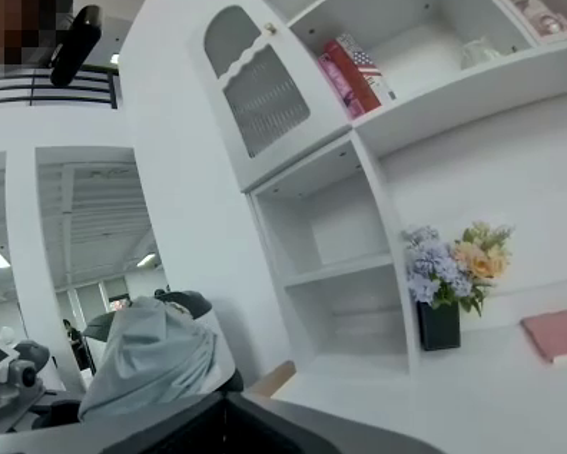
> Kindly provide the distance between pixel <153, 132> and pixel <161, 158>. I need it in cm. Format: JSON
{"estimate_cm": 22.4}
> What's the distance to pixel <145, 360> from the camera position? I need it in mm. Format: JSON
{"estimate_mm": 89}
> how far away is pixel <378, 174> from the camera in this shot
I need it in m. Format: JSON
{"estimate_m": 0.466}
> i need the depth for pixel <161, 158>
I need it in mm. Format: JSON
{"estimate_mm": 1262}
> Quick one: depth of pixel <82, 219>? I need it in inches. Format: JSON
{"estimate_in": 83.1}
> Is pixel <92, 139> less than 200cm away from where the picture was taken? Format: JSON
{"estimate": true}
